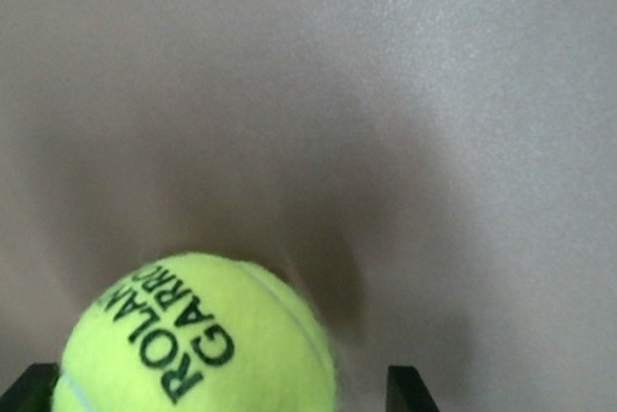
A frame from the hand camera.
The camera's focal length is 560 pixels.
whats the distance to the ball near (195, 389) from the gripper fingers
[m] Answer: 0.052 metres
